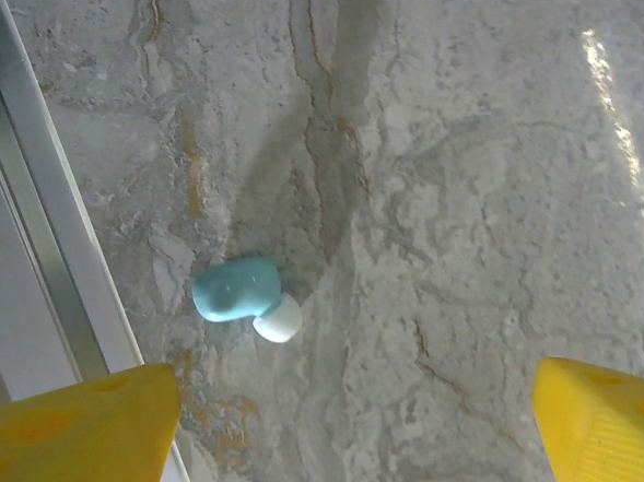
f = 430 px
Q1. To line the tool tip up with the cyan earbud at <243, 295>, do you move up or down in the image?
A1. up

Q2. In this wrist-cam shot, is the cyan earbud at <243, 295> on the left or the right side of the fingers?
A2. left

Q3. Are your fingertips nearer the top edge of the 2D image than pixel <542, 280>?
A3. no

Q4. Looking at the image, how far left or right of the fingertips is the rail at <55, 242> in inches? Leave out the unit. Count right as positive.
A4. -3.2

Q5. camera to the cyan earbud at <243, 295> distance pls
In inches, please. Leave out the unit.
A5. 4.0

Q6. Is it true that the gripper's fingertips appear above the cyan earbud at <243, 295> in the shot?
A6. no

